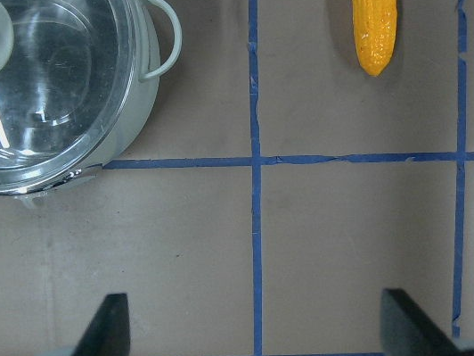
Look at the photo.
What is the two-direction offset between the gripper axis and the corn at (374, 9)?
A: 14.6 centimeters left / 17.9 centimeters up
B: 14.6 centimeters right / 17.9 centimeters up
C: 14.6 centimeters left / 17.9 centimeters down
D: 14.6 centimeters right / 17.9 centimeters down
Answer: B: 14.6 centimeters right / 17.9 centimeters up
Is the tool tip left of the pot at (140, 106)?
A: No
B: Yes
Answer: A: No
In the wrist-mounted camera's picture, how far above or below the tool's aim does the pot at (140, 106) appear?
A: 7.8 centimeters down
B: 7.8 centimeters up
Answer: B: 7.8 centimeters up
